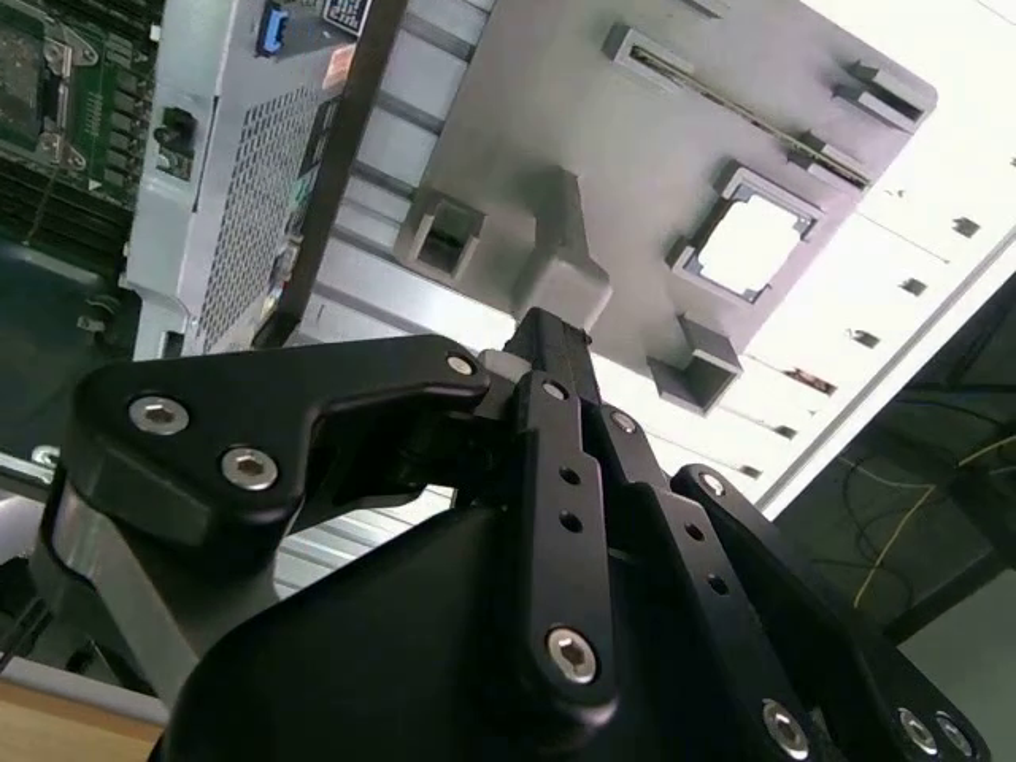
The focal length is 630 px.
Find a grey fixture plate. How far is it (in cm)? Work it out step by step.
Position in the image: (545, 102)
Endpoints: (467, 74), (829, 237)
Span in pixels = √((829 − 467)² + (237 − 74)²) = 397 px
Real span ≈ 21.5 cm
Distance = focal length × real span ÷ span in pixels = 630 × 21.5 ÷ 397 = 34.1 cm
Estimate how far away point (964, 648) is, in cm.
164.6
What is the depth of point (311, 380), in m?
0.089
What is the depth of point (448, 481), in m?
0.112
